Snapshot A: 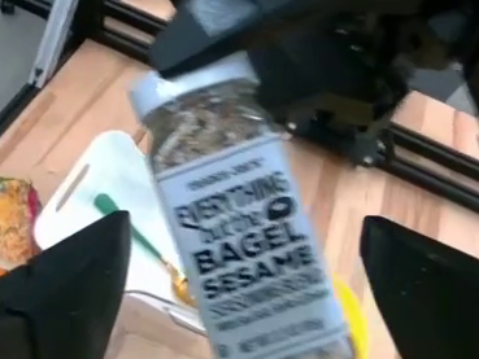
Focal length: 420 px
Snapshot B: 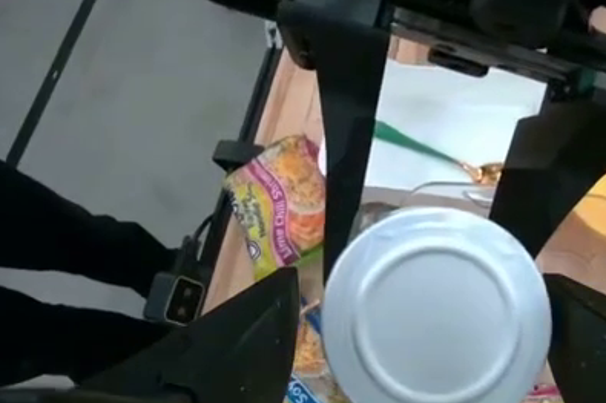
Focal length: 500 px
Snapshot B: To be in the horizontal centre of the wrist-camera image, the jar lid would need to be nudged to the left.
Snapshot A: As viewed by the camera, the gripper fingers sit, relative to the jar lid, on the right.
